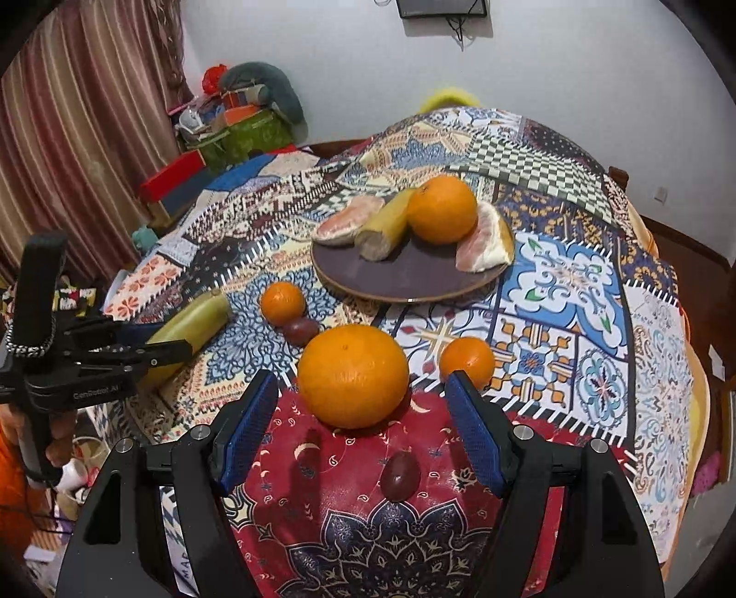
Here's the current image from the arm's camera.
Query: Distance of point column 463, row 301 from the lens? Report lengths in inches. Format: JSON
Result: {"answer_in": 8.2}
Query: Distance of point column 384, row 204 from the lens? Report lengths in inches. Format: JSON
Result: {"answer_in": 11.7}
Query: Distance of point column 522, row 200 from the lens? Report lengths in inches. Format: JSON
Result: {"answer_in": 12.0}
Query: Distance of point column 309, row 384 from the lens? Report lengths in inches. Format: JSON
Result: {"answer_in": 5.7}
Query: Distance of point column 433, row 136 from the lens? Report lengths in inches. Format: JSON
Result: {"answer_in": 18.1}
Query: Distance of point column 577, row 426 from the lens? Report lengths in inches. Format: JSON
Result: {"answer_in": 5.0}
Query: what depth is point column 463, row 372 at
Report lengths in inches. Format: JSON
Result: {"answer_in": 4.2}
